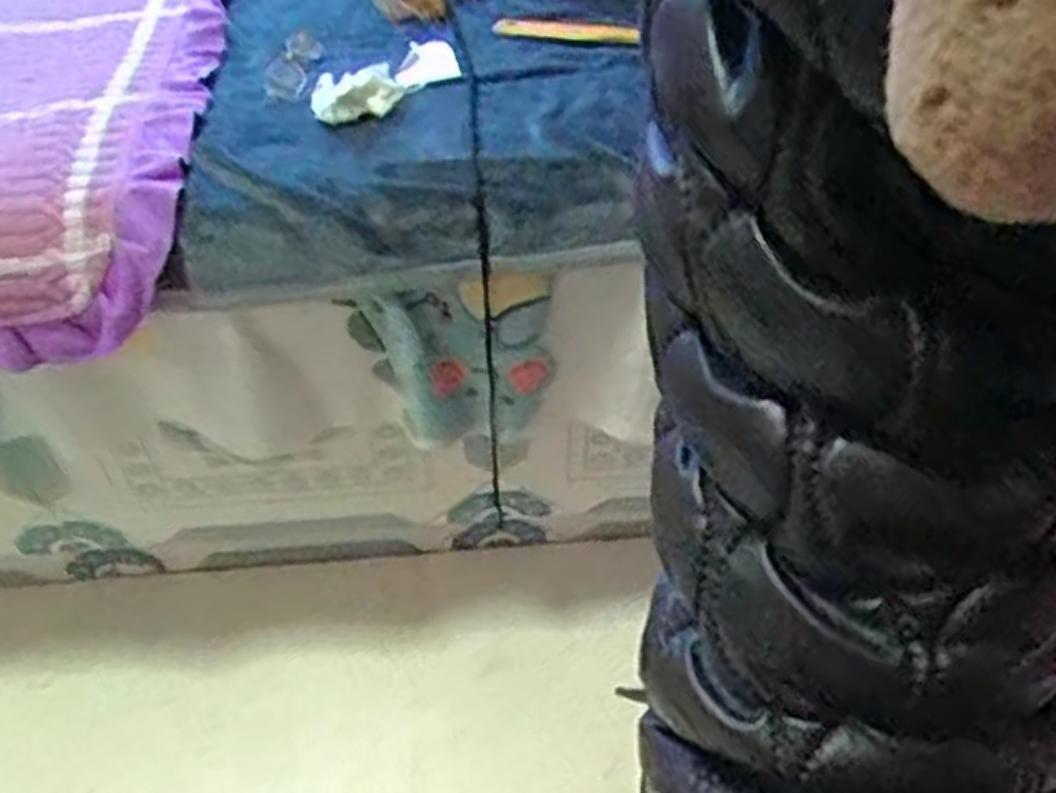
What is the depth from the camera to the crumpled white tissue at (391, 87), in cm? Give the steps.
Opposite edges: (311, 110), (456, 59)
True span across the view ≈ 12.9 cm
Span in the image = √((456 - 311)² + (110 - 59)²) = 154 px
Focal length ≈ 1030 px
Depth = focal length × true span / span in the image = 1030 × 12.9 / 154 = 86.3 cm
